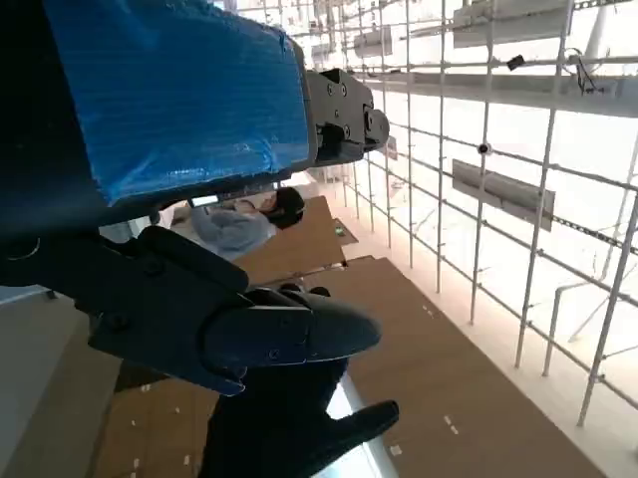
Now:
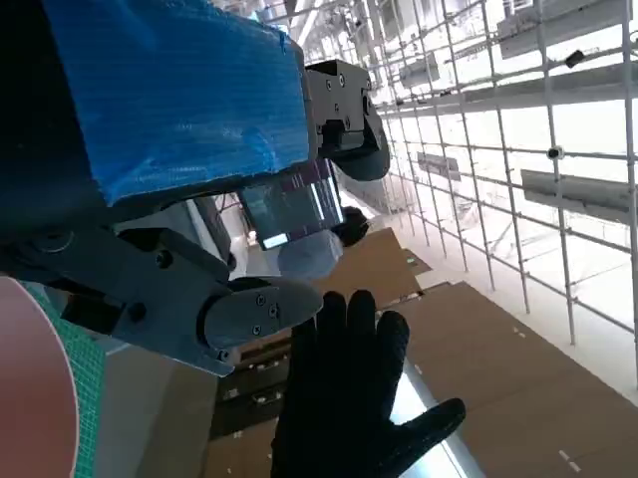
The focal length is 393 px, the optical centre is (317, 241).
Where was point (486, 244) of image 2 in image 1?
[411, 224]
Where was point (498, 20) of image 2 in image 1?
[455, 8]
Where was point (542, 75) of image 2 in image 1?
[486, 71]
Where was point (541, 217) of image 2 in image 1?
[463, 206]
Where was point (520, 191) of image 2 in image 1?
[449, 179]
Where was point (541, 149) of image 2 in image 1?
[473, 143]
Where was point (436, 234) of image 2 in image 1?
[366, 208]
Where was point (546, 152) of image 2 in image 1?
[477, 147]
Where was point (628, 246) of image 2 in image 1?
[530, 243]
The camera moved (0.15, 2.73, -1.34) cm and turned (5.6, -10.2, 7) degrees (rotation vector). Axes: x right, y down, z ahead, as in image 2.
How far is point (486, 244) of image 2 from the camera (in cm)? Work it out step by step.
Same point in image 1: (411, 224)
Lens distortion: small
Without the rotation = (411, 224) rotated by (-5.6, 10.2, -7) degrees = (488, 246)
Shift in x = 488 − 486 = 2 px, too small to triangulate
Depth ≈ 398.1 cm
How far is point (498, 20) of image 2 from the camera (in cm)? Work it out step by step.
Same point in image 1: (455, 8)
Lens distortion: small
Without the rotation = (455, 8) rotated by (-5.6, 10.2, -7) degrees = (500, 23)
Shift in y = 23 − 20 = 3 px, too small to triangulate
Depth ≈ 293.5 cm
